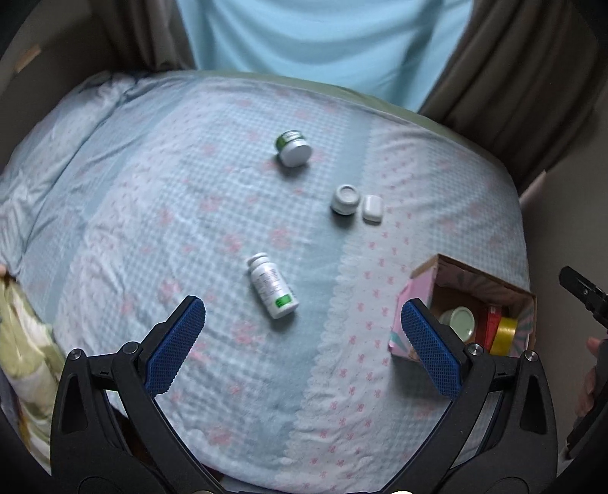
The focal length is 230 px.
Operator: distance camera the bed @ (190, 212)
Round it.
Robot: 0.44 meters
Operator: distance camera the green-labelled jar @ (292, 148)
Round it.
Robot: 0.46 meters
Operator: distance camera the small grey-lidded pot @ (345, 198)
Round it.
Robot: 0.43 meters
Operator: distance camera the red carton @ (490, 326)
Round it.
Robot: 0.33 meters
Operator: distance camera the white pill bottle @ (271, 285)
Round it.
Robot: 0.35 meters
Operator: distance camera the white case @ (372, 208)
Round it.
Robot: 0.46 meters
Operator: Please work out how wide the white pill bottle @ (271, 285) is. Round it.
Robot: 0.05 meters
